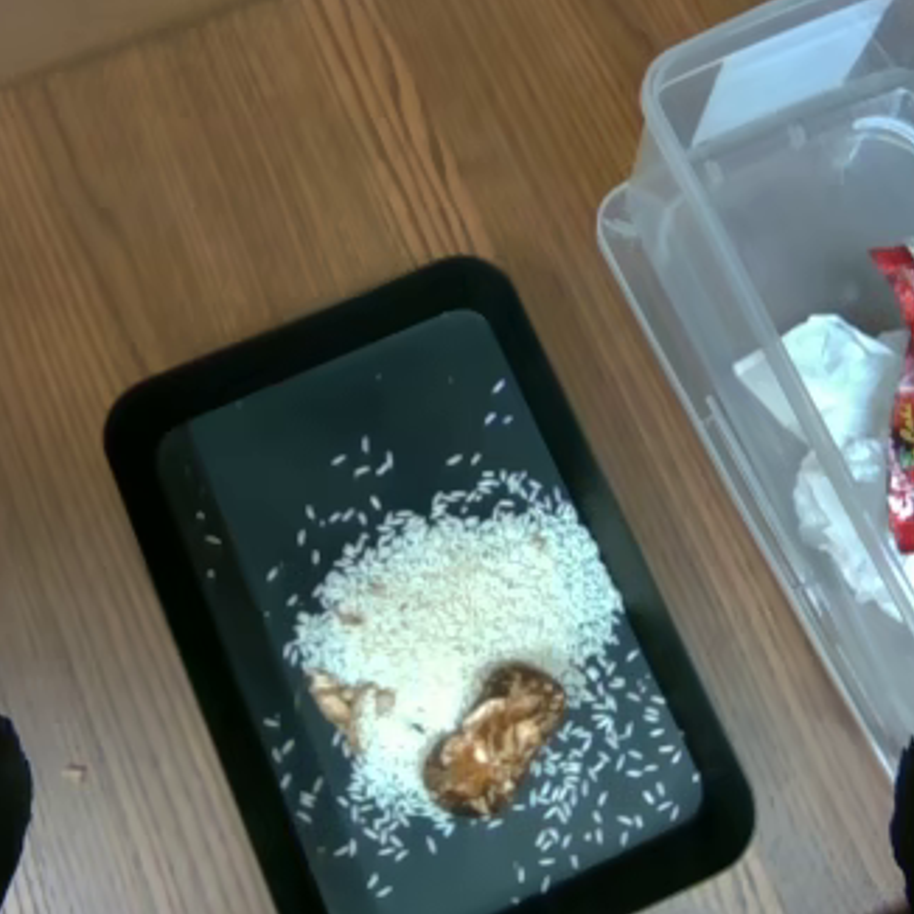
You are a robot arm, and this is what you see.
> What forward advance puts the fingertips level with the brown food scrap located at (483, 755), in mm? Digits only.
214
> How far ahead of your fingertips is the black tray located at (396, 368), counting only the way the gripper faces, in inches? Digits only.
12.8
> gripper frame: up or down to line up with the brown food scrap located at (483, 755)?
down
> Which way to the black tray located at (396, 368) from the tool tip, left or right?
left
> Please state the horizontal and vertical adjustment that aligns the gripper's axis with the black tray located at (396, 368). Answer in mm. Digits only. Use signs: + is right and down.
[-32, 81]
